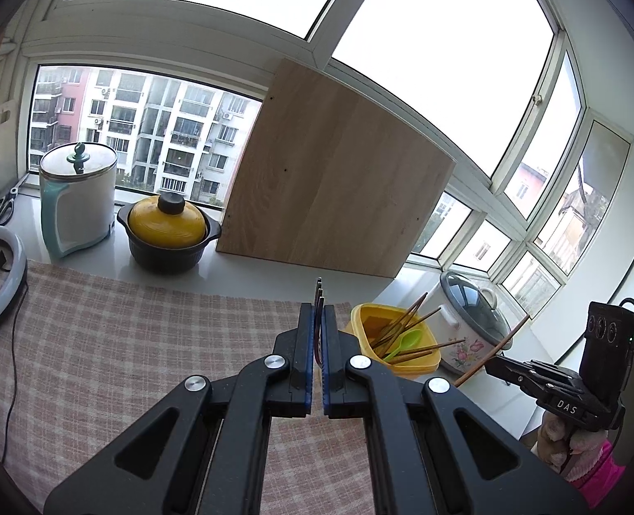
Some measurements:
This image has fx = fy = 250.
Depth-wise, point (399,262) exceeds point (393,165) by 20.8 cm.
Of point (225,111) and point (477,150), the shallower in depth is point (225,111).
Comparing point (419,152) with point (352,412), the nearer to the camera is point (352,412).
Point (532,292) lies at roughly 122.7 cm from the camera.
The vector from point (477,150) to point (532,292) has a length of 113.7 cm.
